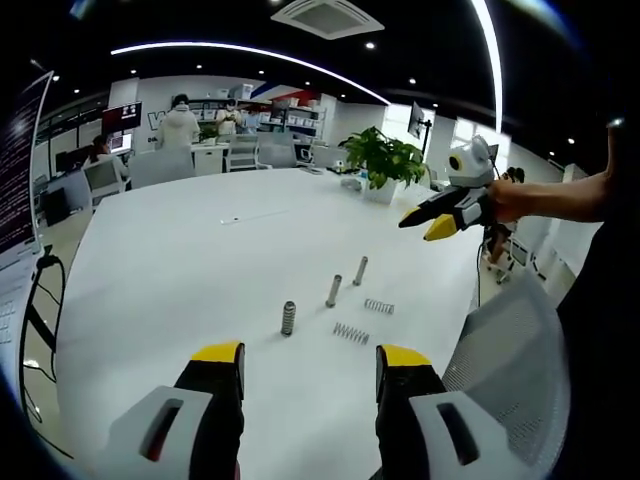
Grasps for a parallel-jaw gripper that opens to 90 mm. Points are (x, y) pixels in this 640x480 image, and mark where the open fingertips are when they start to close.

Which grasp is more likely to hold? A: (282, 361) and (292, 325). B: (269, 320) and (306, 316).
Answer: B

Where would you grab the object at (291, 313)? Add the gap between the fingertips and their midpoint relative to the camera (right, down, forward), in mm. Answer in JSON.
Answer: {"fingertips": [[277, 315], [300, 324]], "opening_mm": 32, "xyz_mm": [-34, 90, 261]}

